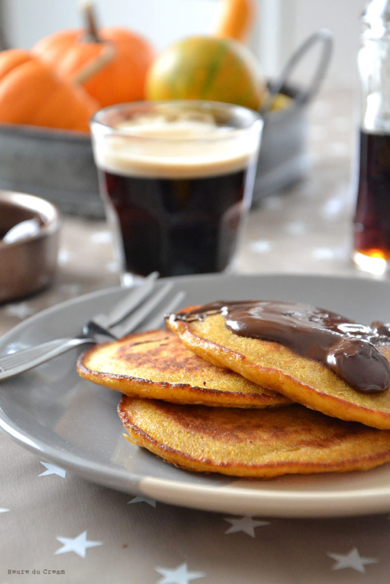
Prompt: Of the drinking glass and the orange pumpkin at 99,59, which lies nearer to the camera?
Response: The drinking glass.

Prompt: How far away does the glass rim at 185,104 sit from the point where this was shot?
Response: Approximately 53.6 cm.

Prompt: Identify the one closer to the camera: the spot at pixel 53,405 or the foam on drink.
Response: The spot at pixel 53,405.

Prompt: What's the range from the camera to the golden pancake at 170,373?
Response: Approximately 36.6 cm.

